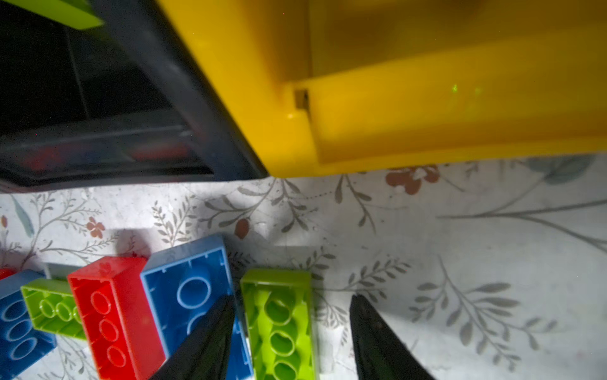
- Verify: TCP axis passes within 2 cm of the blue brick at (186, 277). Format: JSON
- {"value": false}
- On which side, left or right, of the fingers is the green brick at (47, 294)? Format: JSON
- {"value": "left"}
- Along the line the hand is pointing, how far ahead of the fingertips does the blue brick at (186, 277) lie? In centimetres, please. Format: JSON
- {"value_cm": 0.6}
